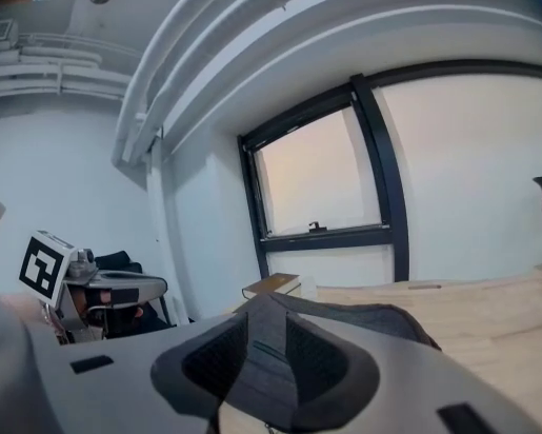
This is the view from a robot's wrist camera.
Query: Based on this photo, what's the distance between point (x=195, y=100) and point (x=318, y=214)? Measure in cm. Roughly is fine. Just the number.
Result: 115
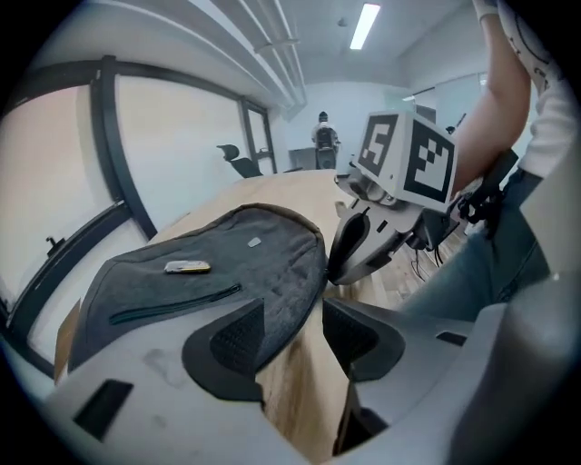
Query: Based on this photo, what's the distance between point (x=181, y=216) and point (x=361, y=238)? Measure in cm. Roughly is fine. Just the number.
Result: 74
